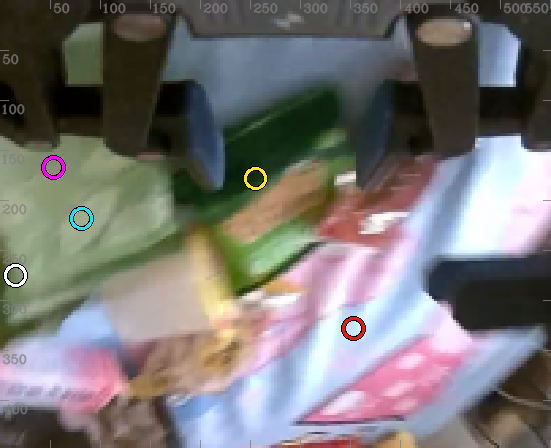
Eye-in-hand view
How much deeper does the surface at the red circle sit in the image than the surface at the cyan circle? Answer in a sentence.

From the viewpoint, the surface at the red circle is farther than the surface at the cyan circle by approximately 157 mm.

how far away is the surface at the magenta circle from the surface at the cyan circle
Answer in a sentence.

The actual distance between the surface at the cyan circle and the surface at the magenta circle is close to 19 mm.

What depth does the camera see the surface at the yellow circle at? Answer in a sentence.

The camera's distance to the surface at the yellow circle comes out to 166 mm.

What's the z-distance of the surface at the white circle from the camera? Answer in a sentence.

Relative to the camera, the surface at the white circle sits at a depth of 148 mm.

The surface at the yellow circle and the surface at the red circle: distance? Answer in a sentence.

A string stretched from the surface at the yellow circle to the surface at the red circle would measure 167 mm.

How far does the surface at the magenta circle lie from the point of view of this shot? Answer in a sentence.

In camera coordinates, the surface at the magenta circle has a depth of 135 mm.

